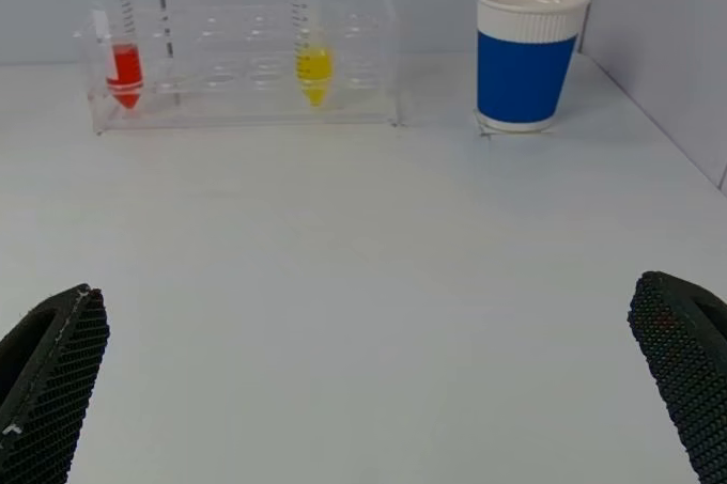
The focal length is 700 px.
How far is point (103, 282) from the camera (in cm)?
37.4
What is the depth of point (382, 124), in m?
0.529
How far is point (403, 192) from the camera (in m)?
0.445
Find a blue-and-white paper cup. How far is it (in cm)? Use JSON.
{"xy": [530, 12], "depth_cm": 44.8}
